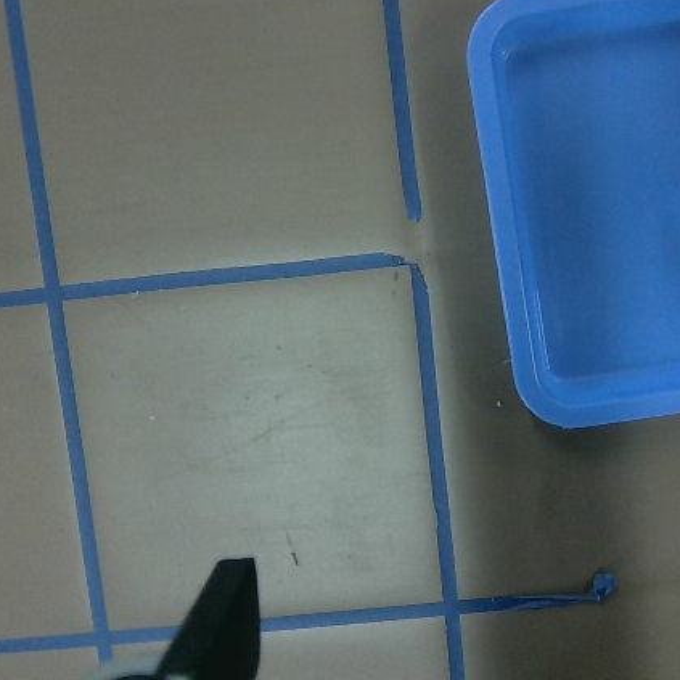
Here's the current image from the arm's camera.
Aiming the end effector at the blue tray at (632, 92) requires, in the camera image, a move up.
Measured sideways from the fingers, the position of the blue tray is 113 mm to the right.
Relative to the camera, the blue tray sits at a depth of 474 mm.
